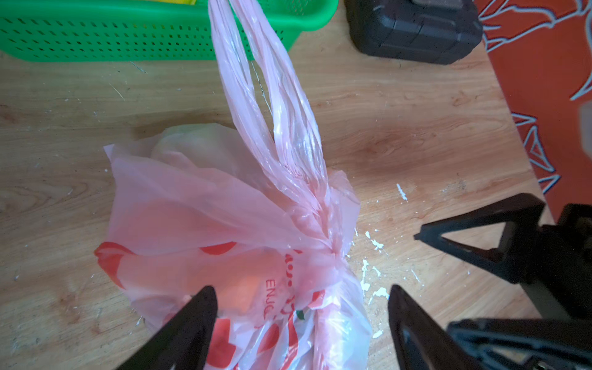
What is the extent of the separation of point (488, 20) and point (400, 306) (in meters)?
0.779

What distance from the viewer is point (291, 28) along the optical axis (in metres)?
0.212

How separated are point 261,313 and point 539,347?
134 mm

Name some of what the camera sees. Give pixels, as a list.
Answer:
- knot [323, 220]

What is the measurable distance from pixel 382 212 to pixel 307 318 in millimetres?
204

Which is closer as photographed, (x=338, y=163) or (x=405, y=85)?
(x=338, y=163)

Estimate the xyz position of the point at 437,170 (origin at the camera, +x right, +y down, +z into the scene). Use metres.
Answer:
(0.239, -0.013, 0.364)

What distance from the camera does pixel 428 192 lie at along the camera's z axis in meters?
0.347

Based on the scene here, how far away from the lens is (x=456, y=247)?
0.169 metres

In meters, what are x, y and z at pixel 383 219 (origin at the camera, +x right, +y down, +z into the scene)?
(0.123, 0.057, 0.308)

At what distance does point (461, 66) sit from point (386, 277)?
0.452m

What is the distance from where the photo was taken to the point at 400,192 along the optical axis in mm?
328

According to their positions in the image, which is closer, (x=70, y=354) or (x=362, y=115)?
(x=70, y=354)

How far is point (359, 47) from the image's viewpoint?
1.147 feet

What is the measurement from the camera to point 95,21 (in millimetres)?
174

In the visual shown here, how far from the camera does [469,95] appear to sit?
436 mm

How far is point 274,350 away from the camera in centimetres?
14.3

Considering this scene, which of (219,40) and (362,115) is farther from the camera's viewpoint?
(362,115)
